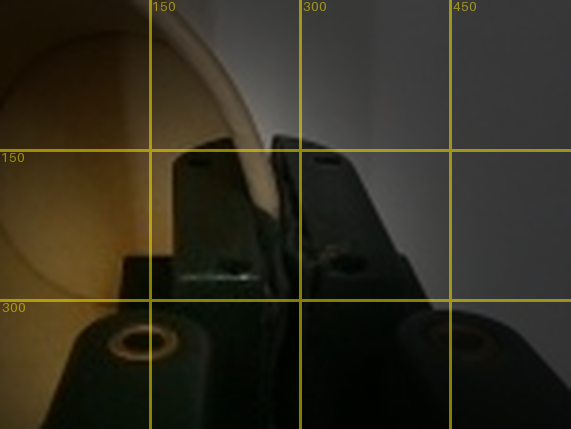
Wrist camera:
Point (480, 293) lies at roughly 38.8cm from the camera.
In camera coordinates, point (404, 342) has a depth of 7.6cm.
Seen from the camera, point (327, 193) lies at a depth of 10.0cm.
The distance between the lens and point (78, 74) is 17.3cm.
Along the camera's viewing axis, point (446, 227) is 39.0cm out.
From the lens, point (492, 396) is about 7.0cm away.
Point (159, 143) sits 17.5cm from the camera.
